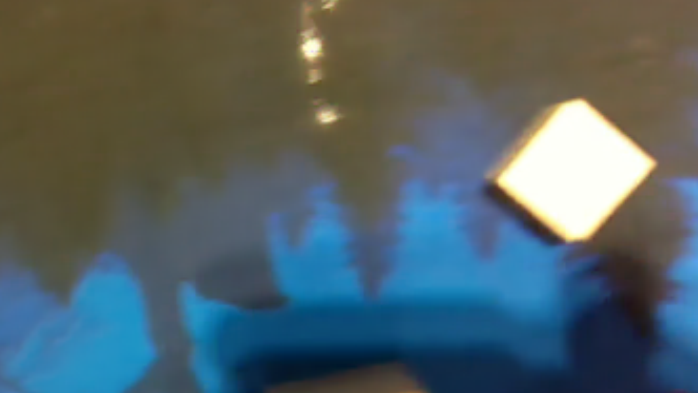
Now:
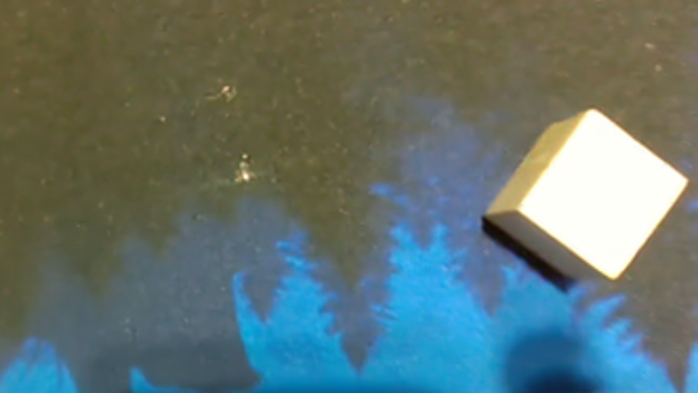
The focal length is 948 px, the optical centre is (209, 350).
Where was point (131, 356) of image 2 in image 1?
[185, 273]
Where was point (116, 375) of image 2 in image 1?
[173, 287]
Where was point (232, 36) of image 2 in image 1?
[288, 12]
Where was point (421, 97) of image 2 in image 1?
[444, 73]
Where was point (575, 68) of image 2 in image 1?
[580, 55]
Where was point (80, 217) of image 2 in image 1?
[153, 157]
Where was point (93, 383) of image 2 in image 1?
[154, 292]
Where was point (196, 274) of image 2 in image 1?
[243, 210]
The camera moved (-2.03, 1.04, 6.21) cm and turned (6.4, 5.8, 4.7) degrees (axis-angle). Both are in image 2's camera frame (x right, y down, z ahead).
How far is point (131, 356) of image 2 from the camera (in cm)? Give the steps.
In image 1: (185, 273)
Lens distortion: small
Corrected for the turn = (185, 273) rotated by (-6.4, -5.8, -4.7) degrees = (87, 385)
Parallax in x = 87 - 131 = -44 px
Pixels from centre = 87 - 209 = -122 px
Depth = (focal length · move right - pixels from centre · move ahead) / parallax = (948 · (-2.03) - (-122) · 6.21) / (-44) = (-1924.44 - (-757.62)) / (-44) = -1166.82 / (-44) = 26.5 cm
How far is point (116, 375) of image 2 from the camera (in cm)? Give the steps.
In image 1: (173, 287)
Lens distortion: small
Corrected for the turn = (173, 287) rotated by (-6.4, -5.8, -4.7) degrees = (76, 400)
Parallax in x = 76 - 116 = -40 px
Pixels from centre = 76 - 209 = -133 px
Depth = (focal length · move right - pixels from centre · move ahead) / parallax = (948 · (-2.03) - (-133) · 6.21) / (-40) = (-1924.44 - (-825.93)) / (-40) = -1098.51 / (-40) = 27.5 cm
